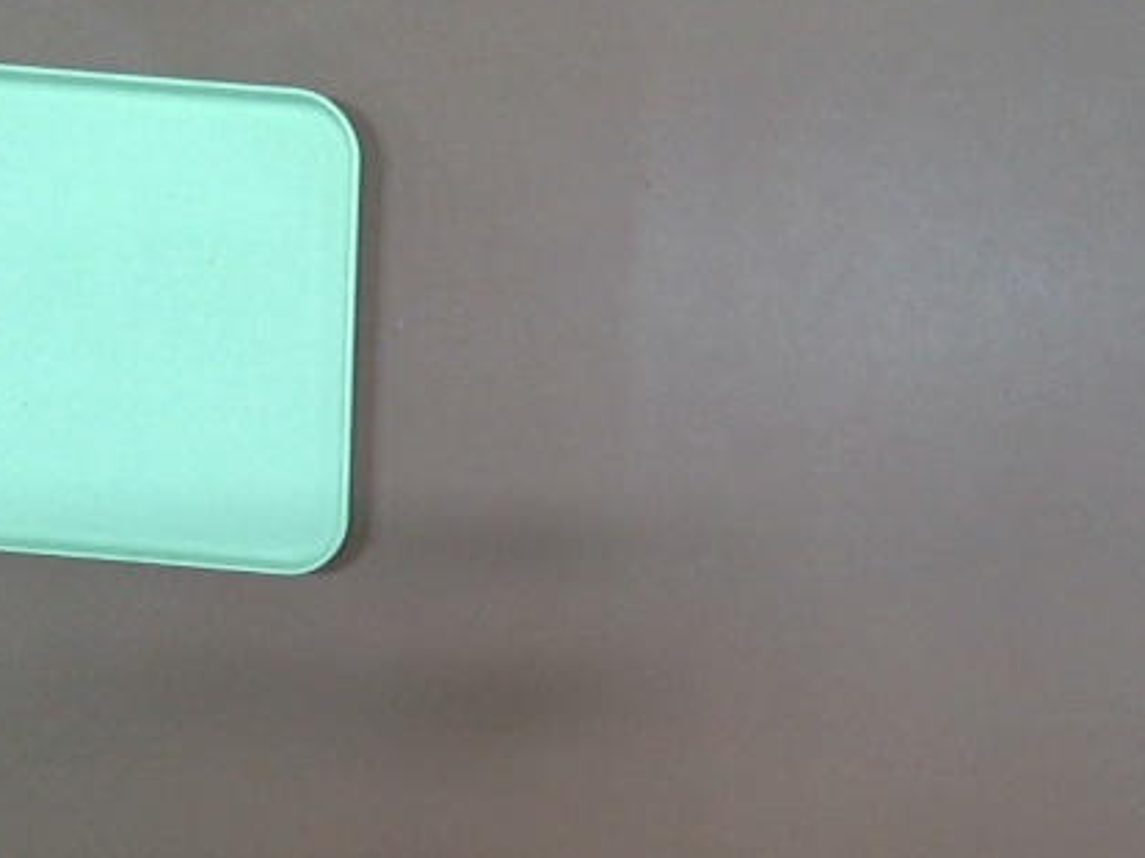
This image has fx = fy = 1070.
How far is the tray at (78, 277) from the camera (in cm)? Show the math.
Physical size ≈ 26.5 cm
Edges: (56, 551), (95, 76)
Size in the image = sqrt((95 - 56)^2 + (551 - 76)^2) = 477 px
Depth = focal length * physical size / size in the image = 1070 * 26.5 / 477 = 59.4 cm
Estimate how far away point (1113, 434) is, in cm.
59.5
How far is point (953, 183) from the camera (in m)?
0.574
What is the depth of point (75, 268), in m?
0.589
